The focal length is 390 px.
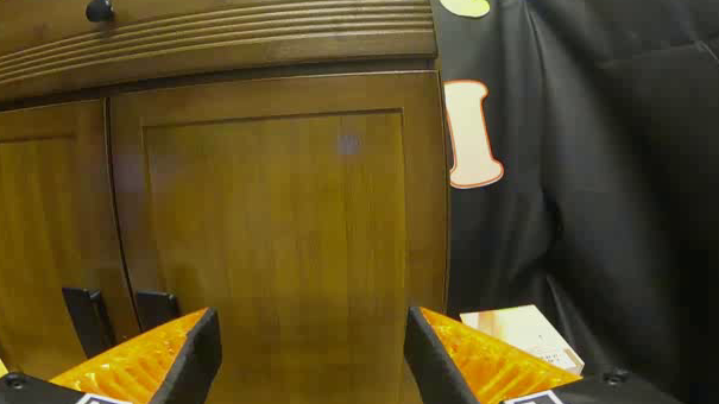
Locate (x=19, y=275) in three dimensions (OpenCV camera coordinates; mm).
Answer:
(-347, 106, 274)

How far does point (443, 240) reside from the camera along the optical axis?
0.975 feet

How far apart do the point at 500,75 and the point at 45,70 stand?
3.468 ft

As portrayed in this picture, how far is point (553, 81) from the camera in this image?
35.82 inches

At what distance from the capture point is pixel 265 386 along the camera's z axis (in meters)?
0.321

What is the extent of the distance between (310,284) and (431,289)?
9.9cm

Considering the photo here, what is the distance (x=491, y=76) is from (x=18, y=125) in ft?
3.499

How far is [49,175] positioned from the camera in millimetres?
256

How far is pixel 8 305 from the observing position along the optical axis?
0.923 feet

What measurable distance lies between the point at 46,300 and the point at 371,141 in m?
0.369

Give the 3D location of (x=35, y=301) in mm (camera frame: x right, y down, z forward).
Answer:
(-334, 138, 283)

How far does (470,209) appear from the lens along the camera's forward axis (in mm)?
1014

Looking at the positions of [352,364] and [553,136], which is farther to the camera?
[553,136]

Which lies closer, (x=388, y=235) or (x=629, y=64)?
(x=388, y=235)

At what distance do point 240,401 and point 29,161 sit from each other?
335mm

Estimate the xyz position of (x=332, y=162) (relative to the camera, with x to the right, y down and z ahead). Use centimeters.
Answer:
(-2.0, -3.3, 27.6)

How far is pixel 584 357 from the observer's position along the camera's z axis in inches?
34.31

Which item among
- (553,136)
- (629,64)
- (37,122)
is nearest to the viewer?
(37,122)

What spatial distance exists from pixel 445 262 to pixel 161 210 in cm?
23.2

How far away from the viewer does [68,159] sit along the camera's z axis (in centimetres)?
25.6

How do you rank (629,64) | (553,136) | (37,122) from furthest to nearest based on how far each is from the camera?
(553,136) > (629,64) > (37,122)

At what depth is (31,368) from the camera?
0.306 metres

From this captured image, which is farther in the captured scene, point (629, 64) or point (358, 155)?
point (629, 64)
